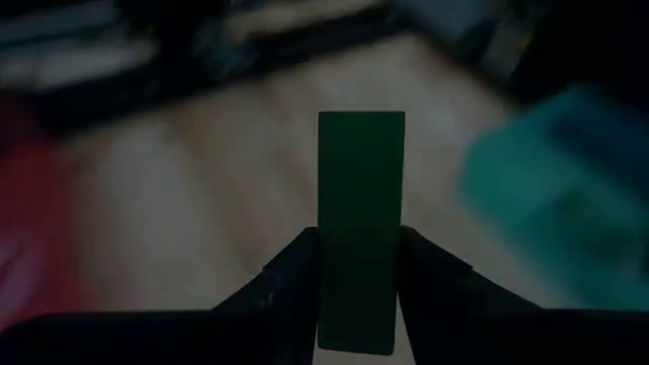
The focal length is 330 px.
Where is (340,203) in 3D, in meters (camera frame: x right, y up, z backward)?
(0.004, -0.006, -0.095)

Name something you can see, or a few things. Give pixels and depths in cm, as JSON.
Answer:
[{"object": "green block", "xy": [360, 223], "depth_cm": 9.5}]

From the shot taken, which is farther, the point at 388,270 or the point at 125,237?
the point at 125,237

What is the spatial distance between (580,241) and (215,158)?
14.62 inches

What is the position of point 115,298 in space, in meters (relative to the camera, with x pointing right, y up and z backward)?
(-0.175, -0.094, -0.268)

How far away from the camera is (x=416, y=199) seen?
1.107 feet

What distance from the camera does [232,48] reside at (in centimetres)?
44.1

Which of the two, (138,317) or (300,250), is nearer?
(138,317)

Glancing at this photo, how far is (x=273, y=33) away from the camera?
0.480 m

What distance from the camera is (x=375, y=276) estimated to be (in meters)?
0.096

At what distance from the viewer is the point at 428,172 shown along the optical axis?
359mm

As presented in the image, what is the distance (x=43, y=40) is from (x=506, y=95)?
0.646m

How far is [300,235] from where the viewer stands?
9.6 cm

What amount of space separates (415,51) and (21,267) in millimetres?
520

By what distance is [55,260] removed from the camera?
0.273 metres

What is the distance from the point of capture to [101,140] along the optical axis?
0.367m

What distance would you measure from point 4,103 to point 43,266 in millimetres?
179

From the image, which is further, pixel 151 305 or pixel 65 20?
pixel 65 20
